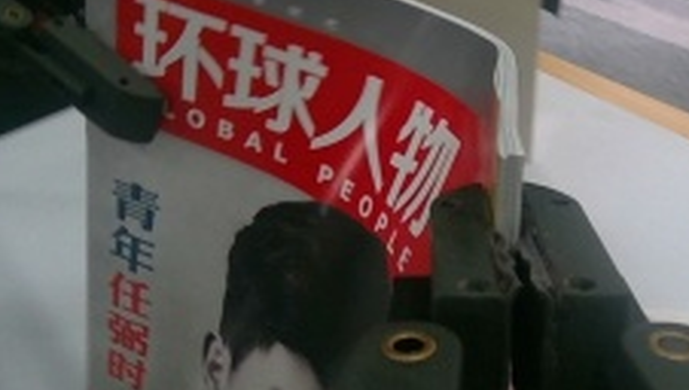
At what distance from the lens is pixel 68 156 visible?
56.5 centimetres

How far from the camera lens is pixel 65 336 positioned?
1.385ft

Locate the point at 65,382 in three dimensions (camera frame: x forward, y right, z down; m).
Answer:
(0.396, -0.154, 0.106)

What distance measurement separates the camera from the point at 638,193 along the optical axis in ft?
1.436

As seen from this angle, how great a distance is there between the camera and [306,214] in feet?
0.629

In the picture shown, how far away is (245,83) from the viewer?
19.3 centimetres

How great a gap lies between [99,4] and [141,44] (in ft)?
0.062

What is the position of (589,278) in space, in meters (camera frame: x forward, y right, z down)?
(0.076, 0.029, 0.010)

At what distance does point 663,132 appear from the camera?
1.599 feet

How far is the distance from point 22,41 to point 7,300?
11.57 inches

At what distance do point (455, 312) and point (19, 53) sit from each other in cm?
18.0

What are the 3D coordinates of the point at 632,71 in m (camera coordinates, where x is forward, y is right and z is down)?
(1.685, 0.770, -0.332)

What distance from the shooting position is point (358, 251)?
0.597ft

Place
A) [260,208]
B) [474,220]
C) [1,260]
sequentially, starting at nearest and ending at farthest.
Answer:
[474,220] → [260,208] → [1,260]

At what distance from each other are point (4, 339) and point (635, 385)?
438 millimetres

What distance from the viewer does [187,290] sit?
0.755ft

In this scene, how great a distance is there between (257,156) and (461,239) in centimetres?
11.6

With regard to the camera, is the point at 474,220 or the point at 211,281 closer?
the point at 474,220

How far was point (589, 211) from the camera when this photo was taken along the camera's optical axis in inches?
16.98

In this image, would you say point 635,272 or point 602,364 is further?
point 635,272

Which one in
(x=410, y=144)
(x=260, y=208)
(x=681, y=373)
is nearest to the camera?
(x=681, y=373)

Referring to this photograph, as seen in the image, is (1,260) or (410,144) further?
(1,260)

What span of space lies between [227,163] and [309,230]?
34 mm
